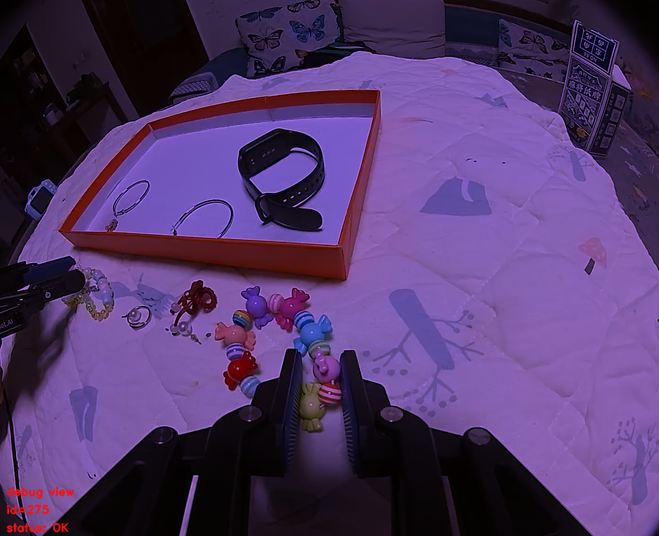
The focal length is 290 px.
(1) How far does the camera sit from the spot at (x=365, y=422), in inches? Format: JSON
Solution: {"result_in": 2.9}
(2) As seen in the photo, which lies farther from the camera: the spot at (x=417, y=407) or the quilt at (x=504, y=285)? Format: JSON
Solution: {"result": "quilt at (x=504, y=285)"}
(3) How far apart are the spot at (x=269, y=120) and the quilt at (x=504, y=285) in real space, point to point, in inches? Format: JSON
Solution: {"result_in": 10.5}
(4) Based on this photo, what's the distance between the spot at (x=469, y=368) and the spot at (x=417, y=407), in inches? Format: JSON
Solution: {"result_in": 1.1}
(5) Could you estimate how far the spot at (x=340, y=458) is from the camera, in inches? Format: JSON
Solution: {"result_in": 3.9}
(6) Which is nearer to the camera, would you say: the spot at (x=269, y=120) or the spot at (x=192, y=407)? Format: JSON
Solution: {"result": "spot at (x=192, y=407)"}
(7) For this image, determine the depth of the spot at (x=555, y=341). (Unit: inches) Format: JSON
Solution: {"result_in": 4.2}
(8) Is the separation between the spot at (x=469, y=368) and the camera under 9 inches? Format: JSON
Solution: {"result": true}
